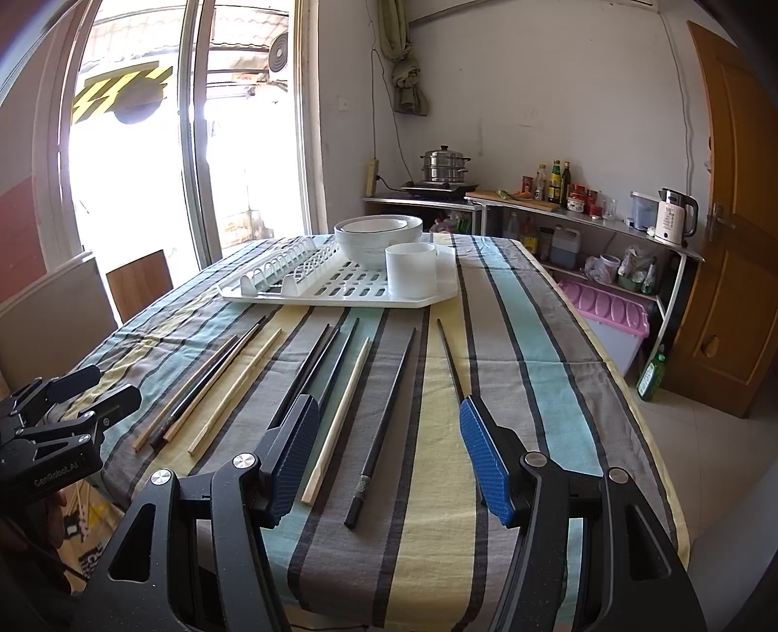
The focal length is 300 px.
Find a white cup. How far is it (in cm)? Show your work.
Position in the image: (412, 264)
Edge pixels: (387, 270), (435, 270)
Apparent size = 435 - 387 = 48 px
True size ≈ 6.4 cm
Distance = focal length * true size / apparent size = 300 * 6.4 / 48 = 40.0 cm
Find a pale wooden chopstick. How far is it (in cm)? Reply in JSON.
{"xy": [309, 497], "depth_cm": 16.7}
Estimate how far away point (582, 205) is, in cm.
122.4
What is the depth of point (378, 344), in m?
0.325
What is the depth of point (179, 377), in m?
0.276
